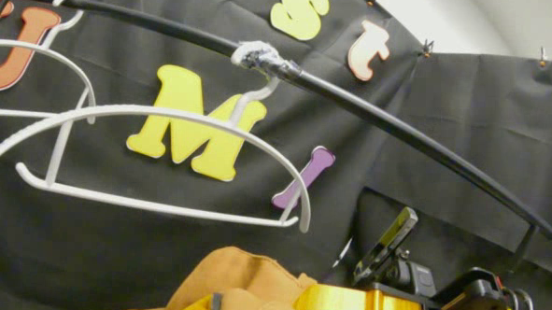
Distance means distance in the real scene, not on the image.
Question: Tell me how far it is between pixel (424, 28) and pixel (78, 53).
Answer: 121.5cm

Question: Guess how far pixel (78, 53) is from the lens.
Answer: 58.3cm

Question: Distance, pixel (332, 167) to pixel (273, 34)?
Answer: 49.4cm

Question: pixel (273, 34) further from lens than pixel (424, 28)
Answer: No

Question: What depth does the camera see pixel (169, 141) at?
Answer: 72.8cm

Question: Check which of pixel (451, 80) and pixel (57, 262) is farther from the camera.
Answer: Pixel (451, 80)

